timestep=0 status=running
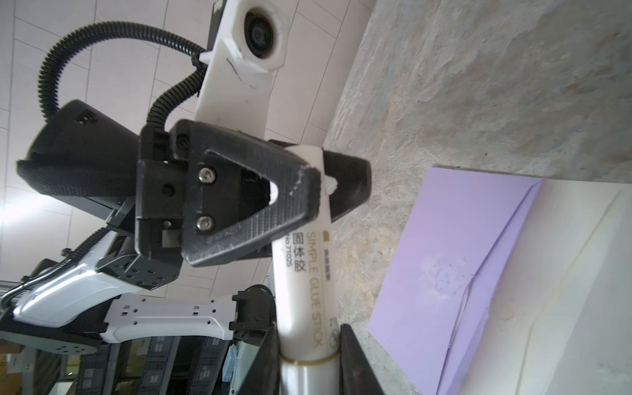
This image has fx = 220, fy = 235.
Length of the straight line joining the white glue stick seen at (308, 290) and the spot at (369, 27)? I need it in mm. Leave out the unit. 663
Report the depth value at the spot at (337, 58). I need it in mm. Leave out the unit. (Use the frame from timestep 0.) 620
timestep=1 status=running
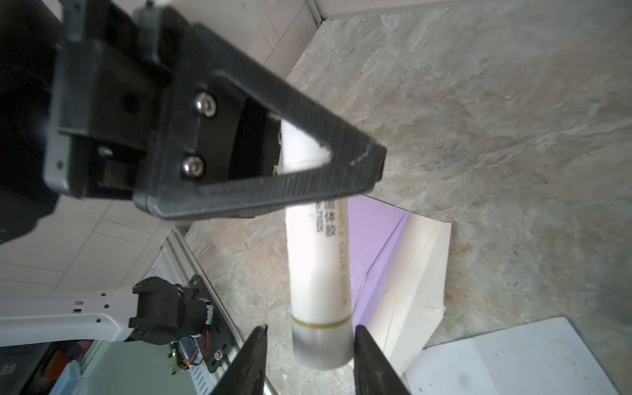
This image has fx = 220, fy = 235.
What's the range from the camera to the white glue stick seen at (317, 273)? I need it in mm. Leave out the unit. 83
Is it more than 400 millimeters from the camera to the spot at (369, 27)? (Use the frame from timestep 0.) yes
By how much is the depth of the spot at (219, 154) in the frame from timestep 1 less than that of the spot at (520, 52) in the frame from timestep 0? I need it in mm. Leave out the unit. 139
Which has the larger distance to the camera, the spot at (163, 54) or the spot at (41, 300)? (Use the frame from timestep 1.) spot at (41, 300)
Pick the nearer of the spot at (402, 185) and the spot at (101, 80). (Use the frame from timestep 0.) spot at (402, 185)
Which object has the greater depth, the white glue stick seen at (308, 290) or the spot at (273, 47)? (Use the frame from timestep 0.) spot at (273, 47)
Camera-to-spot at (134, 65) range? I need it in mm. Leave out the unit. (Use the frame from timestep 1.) 76
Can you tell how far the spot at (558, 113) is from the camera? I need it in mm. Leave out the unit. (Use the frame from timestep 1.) 283
